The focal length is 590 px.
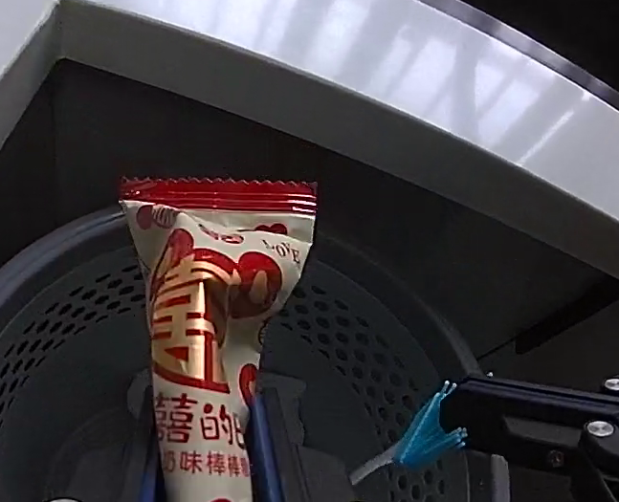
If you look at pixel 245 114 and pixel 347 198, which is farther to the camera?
pixel 347 198

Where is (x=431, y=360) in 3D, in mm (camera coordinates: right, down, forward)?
(63, 55, 291)

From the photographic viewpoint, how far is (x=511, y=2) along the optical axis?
64.4 cm

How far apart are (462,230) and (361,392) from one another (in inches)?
4.38

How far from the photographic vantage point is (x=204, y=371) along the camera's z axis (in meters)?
0.094

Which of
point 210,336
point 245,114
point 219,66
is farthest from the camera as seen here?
point 245,114

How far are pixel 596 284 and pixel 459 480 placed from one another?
160 millimetres

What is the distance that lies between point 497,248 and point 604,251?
0.213 ft

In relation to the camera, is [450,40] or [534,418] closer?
[534,418]

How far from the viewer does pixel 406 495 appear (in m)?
0.309

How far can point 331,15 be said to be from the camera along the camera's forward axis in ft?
0.842

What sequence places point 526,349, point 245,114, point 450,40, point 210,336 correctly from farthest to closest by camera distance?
1. point 526,349
2. point 450,40
3. point 245,114
4. point 210,336

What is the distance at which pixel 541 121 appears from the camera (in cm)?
27.7

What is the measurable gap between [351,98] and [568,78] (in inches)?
6.33

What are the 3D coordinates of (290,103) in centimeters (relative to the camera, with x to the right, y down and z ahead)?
(-0.7, -6.3, 24.5)

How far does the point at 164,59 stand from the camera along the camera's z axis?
0.234 metres

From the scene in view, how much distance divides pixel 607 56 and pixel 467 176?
56.6 centimetres

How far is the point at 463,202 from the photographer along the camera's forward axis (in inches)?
10.93

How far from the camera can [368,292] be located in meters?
0.297

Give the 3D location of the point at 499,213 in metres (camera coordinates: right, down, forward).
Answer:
(0.094, -0.018, 0.278)

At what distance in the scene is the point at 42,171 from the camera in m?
0.306

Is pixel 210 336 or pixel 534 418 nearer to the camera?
pixel 210 336

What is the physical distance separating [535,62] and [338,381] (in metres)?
0.221
